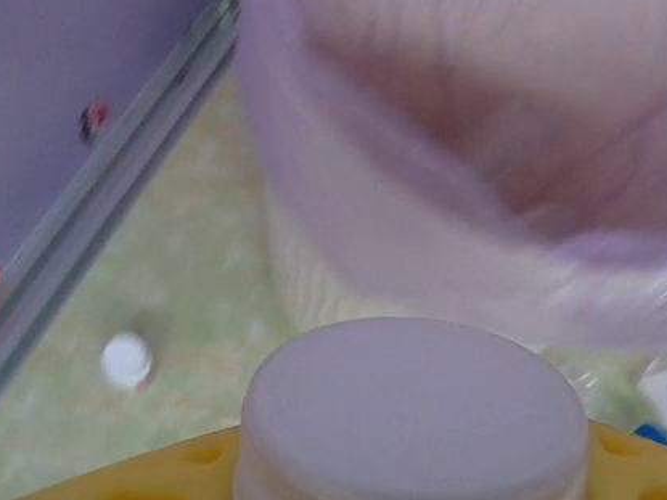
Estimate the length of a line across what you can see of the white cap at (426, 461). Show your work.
Physical span ≈ 3.7 cm
Opposite edges: (240, 461), (587, 461)
Apparent span = 587 − 240 = 347 px
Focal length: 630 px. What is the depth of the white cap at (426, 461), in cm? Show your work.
Depth = focal length × physical span ÷ apparent span = 630 × 3.7 ÷ 347 = 6.7 cm
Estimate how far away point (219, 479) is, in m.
0.070
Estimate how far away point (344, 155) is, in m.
0.202
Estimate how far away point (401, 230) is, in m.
0.208
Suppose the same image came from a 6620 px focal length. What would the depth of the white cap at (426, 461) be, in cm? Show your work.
Depth = focal length × physical span ÷ apparent span = 6620 × 3.7 ÷ 347 = 70.6 cm
